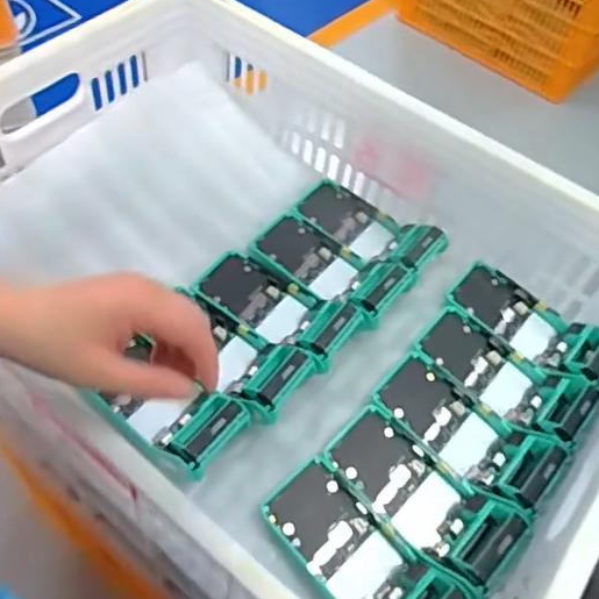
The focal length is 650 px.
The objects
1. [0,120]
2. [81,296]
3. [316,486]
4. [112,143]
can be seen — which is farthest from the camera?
[112,143]

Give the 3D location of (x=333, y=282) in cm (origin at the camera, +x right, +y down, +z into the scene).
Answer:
(3.7, -2.0, 73.1)

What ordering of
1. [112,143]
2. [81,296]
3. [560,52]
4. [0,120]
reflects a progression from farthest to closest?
1. [560,52]
2. [112,143]
3. [0,120]
4. [81,296]

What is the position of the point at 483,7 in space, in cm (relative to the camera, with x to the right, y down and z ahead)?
(60.2, -96.0, 214.7)

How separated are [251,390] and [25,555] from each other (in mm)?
891

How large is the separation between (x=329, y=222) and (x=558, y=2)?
1632mm

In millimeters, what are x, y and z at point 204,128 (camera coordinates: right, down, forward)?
(-123, -219, 823)

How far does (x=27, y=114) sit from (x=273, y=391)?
39.9cm

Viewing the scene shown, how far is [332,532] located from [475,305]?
28.9cm

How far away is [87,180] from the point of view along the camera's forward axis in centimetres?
74.3

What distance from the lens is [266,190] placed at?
829 mm

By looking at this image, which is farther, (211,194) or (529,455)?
(211,194)

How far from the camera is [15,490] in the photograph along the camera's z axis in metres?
1.230

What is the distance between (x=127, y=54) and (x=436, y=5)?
1.781m

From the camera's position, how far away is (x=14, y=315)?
36.9cm

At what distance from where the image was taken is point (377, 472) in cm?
58.5

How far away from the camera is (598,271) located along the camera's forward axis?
0.652 meters

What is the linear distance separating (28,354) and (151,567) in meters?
0.413

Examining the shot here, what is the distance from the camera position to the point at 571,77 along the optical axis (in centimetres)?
208.0

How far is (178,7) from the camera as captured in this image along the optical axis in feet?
2.478

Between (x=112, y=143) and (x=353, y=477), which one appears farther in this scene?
(x=112, y=143)

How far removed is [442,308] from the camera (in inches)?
27.29

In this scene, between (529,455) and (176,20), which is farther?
(176,20)
